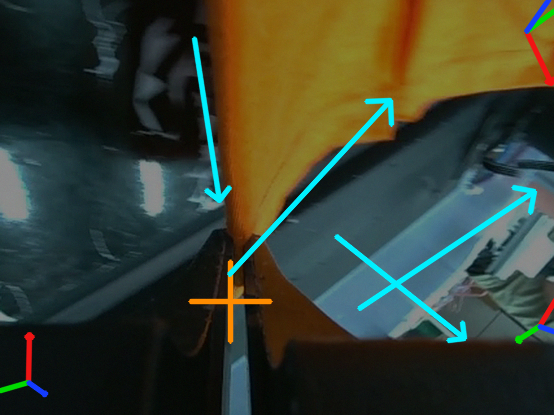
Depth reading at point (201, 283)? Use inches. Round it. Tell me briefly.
4 inches or so.

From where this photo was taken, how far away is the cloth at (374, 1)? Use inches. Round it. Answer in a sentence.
The cloth at (374, 1) sits about 7 inches away.

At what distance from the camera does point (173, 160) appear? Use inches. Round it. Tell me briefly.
6 inches.

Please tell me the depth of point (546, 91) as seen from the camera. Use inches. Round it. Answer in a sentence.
Its depth is about 16 inches.

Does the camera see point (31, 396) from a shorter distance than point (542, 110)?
yes

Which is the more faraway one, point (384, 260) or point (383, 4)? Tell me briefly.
Farther: point (384, 260)

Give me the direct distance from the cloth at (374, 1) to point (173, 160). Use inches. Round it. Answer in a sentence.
It's about 3 inches.

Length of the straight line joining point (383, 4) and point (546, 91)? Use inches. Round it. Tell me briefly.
Roughly 12 inches in a straight line.

